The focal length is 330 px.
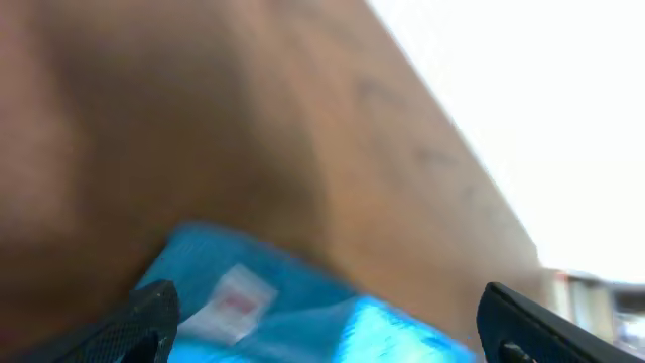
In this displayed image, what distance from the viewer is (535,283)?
711mm

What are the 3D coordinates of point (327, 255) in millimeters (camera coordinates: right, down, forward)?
(1, 44, 198)

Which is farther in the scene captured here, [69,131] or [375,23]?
[375,23]

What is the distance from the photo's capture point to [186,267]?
4.88 inches

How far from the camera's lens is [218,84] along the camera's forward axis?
0.15 m

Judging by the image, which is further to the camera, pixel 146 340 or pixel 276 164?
pixel 276 164

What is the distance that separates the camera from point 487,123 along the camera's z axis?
440 mm

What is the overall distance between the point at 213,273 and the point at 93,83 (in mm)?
83

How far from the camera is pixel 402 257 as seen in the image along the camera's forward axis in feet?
0.88

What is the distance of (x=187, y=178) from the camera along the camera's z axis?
0.450 ft

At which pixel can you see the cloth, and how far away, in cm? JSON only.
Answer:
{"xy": [301, 323], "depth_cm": 16.4}

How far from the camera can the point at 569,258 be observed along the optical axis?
851 millimetres

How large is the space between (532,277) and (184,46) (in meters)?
0.79

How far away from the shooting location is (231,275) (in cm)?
13.7

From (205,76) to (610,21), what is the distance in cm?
38.0

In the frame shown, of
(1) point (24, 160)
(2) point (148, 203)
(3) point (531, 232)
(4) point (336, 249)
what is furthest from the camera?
(3) point (531, 232)

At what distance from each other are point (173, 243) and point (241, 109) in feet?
0.24

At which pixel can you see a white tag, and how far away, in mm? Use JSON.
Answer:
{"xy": [234, 300], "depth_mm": 137}

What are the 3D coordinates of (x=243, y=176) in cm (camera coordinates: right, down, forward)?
(-4.0, -0.3, 15.9)
